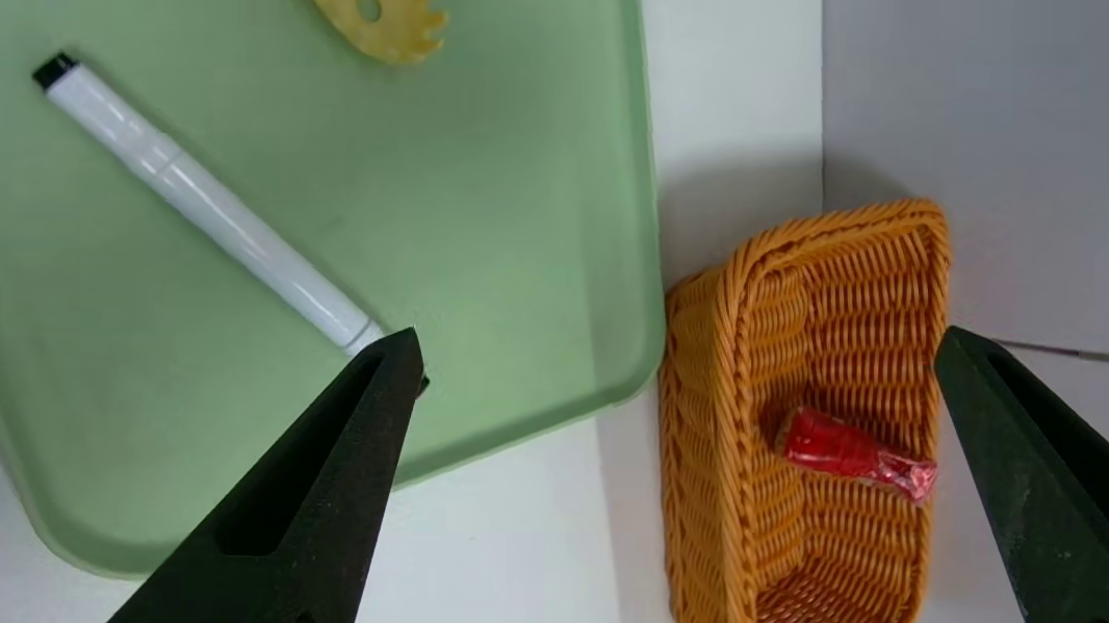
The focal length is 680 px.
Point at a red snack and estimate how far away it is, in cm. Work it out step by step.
Pixel: (823, 445)
Edge pixels: (781, 426), (929, 491)
Span in the image = √((929 − 781)² + (491 − 426)²) = 162 px
Real span ≈ 9.2 cm
Distance from the camera = focal length × real span / span in the image = 680 × 9.2 / 162 = 38.6 cm
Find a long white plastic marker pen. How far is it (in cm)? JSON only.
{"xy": [157, 159], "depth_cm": 20.5}
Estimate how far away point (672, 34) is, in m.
0.347
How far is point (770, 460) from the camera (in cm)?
45.1
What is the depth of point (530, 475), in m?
0.338
